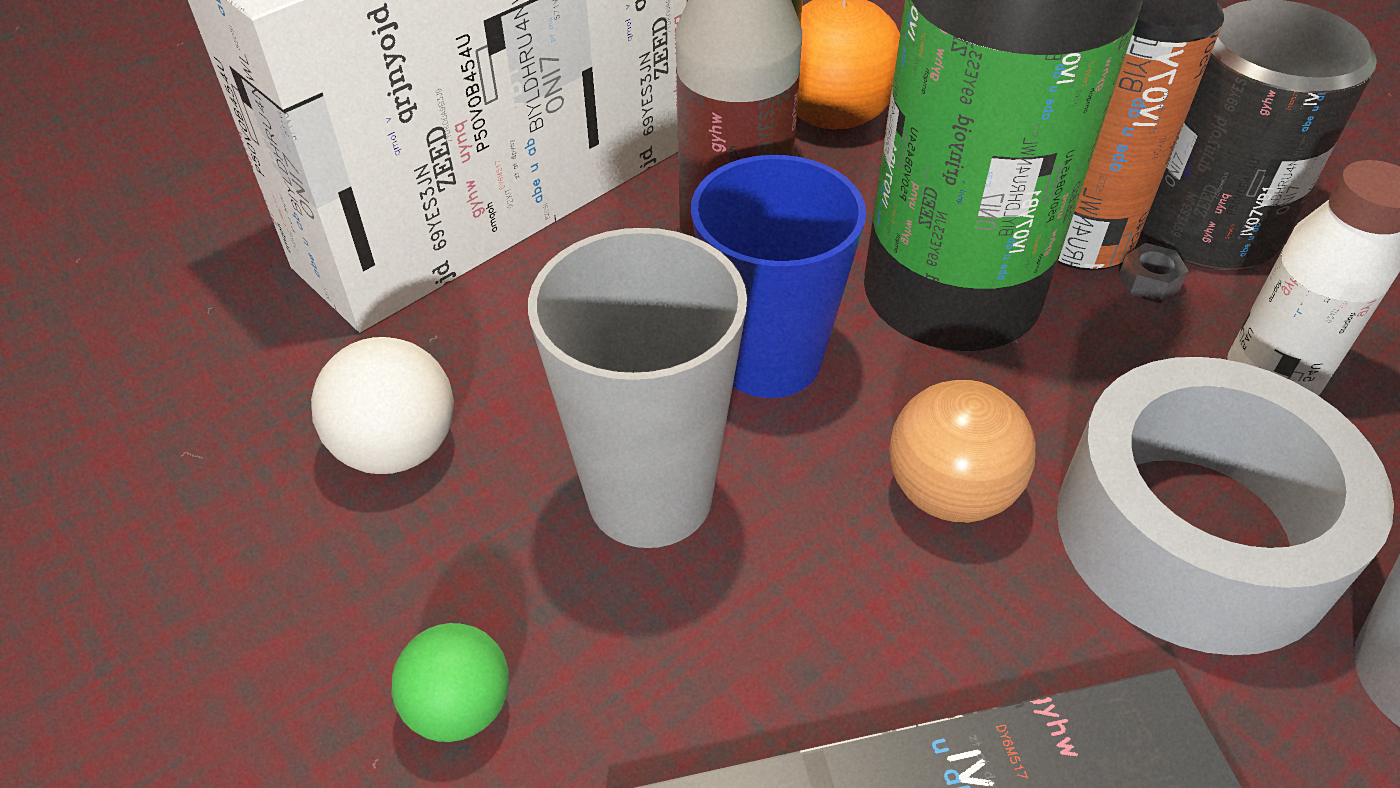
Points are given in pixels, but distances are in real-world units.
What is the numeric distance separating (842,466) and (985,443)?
7.5 centimetres

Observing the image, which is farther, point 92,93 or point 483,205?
point 92,93

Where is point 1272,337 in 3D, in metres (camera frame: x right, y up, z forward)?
(0.248, 0.024, 0.465)

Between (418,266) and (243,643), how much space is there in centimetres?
19.4

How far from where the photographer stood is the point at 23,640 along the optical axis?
0.41m

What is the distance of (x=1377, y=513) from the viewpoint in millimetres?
385

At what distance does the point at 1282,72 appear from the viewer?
18.20 inches

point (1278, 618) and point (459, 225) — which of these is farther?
point (459, 225)

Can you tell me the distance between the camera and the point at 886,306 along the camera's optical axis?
512 mm

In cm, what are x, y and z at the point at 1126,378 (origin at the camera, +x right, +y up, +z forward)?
(17.0, 0.6, 42.9)

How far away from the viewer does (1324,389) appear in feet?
1.60

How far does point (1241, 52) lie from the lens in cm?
47.3

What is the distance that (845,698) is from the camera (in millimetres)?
390

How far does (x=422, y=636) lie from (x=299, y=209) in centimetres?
21.5

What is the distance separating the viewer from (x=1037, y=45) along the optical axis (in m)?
0.39

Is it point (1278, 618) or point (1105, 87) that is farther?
point (1105, 87)

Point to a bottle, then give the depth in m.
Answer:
(1327, 280), 0.433 m

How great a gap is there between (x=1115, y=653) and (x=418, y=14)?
37.2 cm
